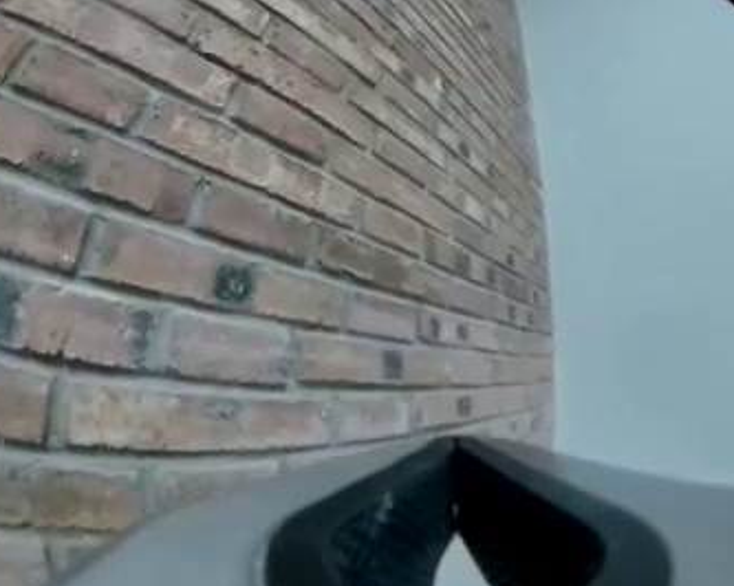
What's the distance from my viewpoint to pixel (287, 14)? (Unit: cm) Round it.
33 centimetres
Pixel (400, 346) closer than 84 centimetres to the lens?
yep
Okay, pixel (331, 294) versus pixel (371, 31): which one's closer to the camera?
pixel (331, 294)
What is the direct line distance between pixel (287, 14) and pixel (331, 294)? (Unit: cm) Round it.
34 centimetres
